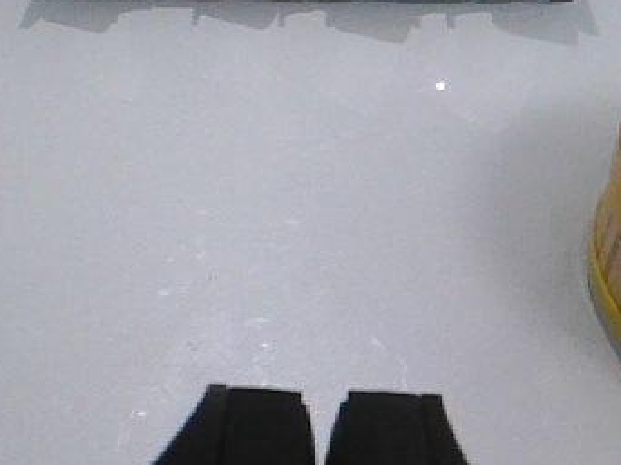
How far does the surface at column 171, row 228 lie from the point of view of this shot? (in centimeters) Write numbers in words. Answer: fifty centimetres
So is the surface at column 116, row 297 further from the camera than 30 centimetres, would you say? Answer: yes
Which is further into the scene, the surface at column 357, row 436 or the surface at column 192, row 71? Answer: the surface at column 192, row 71
